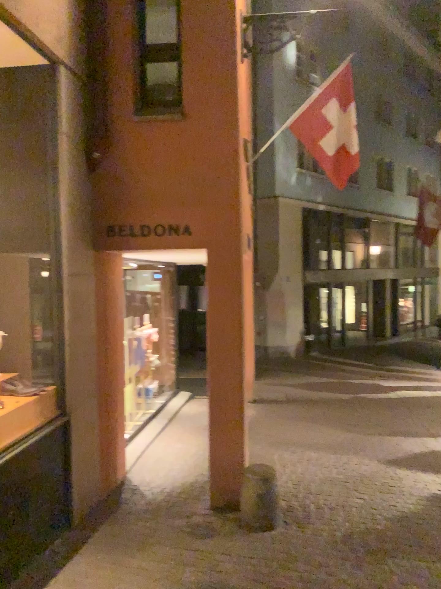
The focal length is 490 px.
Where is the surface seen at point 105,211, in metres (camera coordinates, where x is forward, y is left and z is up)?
(4.02, 0.93, 0.62)

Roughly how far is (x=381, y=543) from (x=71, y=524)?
2.21m

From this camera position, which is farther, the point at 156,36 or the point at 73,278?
the point at 156,36

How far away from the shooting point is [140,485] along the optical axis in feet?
14.4

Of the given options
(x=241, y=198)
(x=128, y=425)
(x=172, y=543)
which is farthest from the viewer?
(x=128, y=425)

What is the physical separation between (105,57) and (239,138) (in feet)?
4.04

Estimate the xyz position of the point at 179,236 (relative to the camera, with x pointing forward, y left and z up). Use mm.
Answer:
(3980, 328, 414)

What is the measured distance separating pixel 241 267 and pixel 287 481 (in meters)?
2.19

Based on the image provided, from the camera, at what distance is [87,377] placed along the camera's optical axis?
3.77m

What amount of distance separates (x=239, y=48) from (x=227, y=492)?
3.57m

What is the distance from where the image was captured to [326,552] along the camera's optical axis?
3346 mm

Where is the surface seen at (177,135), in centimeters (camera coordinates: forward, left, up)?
(395, 34, 123)

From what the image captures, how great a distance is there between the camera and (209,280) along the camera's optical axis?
4082 millimetres

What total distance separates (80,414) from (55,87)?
2.37 metres

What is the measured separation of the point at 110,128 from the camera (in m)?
3.96

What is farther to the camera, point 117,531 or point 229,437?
point 229,437

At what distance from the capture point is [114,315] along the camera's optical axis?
13.8 ft

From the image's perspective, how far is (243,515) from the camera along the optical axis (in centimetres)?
373

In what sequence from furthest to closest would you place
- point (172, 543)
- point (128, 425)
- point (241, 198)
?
1. point (128, 425)
2. point (241, 198)
3. point (172, 543)

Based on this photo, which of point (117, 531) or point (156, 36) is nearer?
point (117, 531)

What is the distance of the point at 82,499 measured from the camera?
144 inches

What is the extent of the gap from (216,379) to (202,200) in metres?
1.50

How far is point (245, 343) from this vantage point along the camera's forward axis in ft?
13.1
